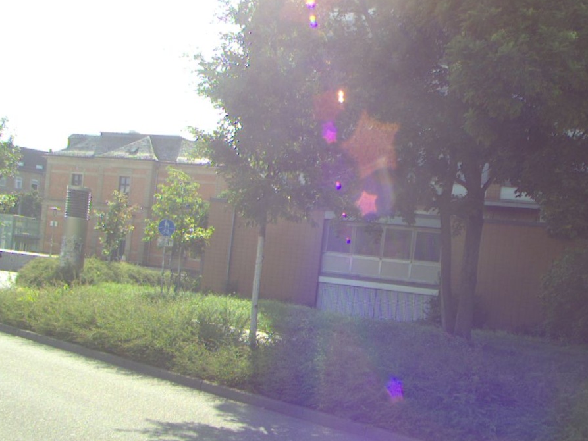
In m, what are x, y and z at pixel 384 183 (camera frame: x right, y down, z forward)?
(2.32, -0.88, 16.62)

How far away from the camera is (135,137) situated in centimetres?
6882

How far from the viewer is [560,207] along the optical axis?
37.9 ft

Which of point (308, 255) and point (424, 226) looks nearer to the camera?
point (424, 226)

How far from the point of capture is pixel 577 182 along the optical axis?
459 inches

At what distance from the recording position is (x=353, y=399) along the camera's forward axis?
7410 millimetres

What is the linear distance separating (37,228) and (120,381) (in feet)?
178

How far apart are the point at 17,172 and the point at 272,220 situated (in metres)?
11.1

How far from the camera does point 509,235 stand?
26933 mm

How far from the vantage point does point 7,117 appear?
18.3 meters

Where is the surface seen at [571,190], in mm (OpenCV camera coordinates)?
(5084, -543, 11617)

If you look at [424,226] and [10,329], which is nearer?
[10,329]

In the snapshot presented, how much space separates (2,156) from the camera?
17.6m

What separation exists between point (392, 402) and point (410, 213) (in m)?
12.6

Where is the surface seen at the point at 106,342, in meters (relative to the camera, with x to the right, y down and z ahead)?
(-3.27, 2.09, 11.62)

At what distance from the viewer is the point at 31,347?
39.0 feet

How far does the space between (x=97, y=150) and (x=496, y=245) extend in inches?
1985

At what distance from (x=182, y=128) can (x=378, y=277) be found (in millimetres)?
20620

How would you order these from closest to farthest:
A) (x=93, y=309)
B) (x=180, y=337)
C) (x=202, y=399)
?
(x=202, y=399), (x=180, y=337), (x=93, y=309)

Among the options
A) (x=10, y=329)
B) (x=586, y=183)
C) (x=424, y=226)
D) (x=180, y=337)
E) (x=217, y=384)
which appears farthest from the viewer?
(x=424, y=226)

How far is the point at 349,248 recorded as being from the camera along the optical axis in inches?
1190

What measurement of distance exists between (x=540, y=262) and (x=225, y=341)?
1918 centimetres

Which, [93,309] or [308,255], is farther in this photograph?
[308,255]
